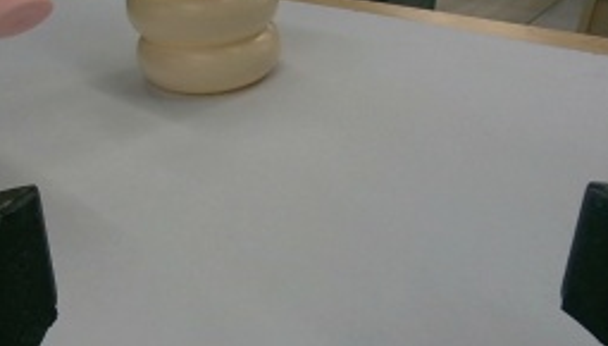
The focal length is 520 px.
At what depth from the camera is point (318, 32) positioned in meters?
0.46

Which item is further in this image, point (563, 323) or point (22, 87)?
point (22, 87)

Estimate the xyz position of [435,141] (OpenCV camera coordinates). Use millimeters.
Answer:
(72, -17, 293)

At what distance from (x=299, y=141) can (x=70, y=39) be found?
11.23 inches

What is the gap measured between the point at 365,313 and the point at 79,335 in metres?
0.11

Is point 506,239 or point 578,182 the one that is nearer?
point 506,239

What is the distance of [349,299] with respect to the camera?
19.6 cm

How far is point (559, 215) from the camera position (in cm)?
23.4

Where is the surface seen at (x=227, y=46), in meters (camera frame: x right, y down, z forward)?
(-0.050, -0.081, 0.340)

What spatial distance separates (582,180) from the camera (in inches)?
10.12

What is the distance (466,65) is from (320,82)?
4.14 inches

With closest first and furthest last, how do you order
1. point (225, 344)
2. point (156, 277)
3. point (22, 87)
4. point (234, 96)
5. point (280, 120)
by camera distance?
point (225, 344), point (156, 277), point (280, 120), point (234, 96), point (22, 87)

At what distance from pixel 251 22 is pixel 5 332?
290 millimetres

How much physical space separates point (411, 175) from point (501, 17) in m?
2.71

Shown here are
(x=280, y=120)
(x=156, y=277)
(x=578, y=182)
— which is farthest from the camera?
(x=280, y=120)

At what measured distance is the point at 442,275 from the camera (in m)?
0.20

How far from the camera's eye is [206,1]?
0.32 meters

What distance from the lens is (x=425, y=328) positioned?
0.18m

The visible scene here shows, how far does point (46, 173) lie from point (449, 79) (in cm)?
26.1

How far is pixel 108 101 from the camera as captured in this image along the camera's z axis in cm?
35.0

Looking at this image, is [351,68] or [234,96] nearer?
[234,96]

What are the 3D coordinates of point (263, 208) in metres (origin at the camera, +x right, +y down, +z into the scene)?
(-0.020, 0.017, 0.245)

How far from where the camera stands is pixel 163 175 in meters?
0.27
